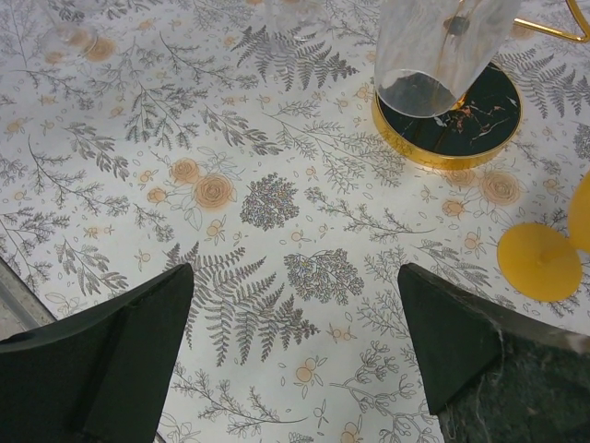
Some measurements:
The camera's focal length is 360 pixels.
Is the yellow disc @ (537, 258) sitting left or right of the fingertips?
With the gripper as reference, the yellow disc @ (537, 258) sits to the right.
